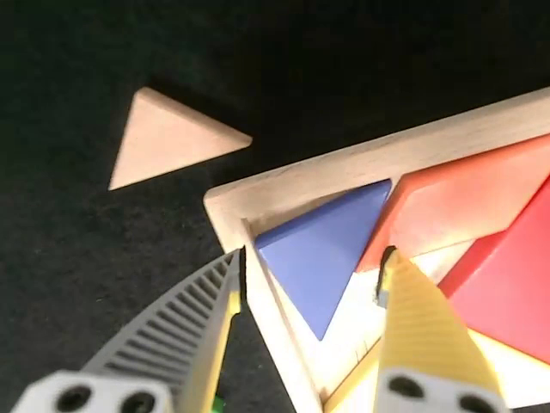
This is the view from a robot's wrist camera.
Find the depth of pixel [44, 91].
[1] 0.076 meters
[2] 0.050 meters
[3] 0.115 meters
[3]

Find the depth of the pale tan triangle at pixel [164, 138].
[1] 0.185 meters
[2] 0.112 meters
[2]

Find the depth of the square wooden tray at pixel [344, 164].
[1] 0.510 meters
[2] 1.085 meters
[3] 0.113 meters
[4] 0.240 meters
[3]

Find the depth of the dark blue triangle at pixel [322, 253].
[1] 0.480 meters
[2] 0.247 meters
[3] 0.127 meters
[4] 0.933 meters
[3]

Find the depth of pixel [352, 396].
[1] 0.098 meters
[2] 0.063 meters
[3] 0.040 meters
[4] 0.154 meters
[4]

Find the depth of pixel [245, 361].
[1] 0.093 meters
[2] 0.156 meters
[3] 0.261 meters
[2]

